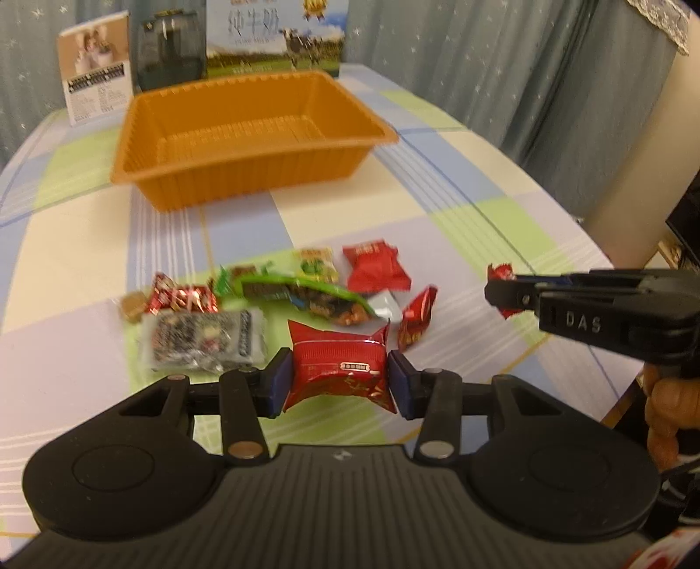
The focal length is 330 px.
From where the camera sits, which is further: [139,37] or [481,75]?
[481,75]

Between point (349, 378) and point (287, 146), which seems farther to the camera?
point (287, 146)

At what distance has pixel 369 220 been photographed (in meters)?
0.311

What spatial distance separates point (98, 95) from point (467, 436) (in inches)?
27.24

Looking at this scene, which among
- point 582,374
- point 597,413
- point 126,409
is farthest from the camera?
point 582,374

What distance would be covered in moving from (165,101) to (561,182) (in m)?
1.365

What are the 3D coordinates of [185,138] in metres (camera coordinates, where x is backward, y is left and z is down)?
(-0.365, 0.204, -0.180)

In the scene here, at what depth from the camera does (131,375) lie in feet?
0.591

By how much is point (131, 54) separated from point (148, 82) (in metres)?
0.069

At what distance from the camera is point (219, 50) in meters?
0.451

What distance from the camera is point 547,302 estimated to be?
0.462ft

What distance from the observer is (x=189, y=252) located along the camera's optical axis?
0.838ft

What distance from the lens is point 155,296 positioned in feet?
0.665

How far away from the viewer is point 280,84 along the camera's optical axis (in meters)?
0.384

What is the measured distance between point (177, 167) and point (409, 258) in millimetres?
213

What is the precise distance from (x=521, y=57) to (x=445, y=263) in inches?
44.23

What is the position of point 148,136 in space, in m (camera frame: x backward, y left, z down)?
(-0.321, 0.235, -0.170)

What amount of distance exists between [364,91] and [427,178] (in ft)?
0.993

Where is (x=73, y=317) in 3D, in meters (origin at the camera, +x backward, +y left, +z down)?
(-0.195, 0.215, 0.033)

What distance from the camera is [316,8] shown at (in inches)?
18.07

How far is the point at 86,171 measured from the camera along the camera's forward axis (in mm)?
311

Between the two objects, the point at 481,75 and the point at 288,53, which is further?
the point at 481,75

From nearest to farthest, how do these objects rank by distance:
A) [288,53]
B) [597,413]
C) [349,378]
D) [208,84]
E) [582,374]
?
[349,378], [597,413], [582,374], [208,84], [288,53]
